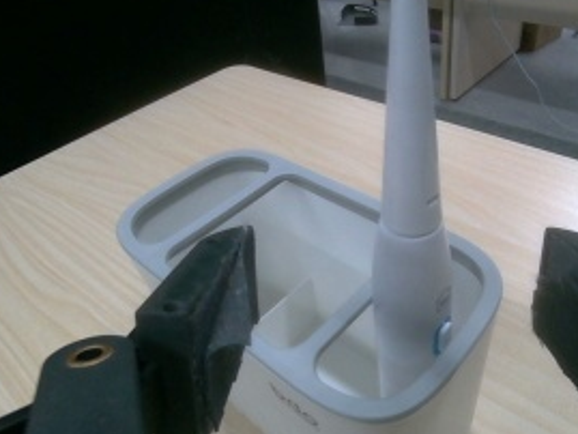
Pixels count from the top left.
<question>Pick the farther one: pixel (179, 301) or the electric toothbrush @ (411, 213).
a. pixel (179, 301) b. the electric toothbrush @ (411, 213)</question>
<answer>b. the electric toothbrush @ (411, 213)</answer>
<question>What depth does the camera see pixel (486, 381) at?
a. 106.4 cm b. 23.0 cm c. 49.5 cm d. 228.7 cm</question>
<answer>b. 23.0 cm</answer>
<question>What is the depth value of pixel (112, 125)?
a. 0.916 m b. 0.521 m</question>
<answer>b. 0.521 m</answer>
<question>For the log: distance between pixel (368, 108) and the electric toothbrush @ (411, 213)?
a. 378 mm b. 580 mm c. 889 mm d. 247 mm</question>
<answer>a. 378 mm</answer>
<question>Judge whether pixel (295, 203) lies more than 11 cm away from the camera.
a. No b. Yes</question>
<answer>b. Yes</answer>
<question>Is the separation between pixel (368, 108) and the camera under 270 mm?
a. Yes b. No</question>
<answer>b. No</answer>
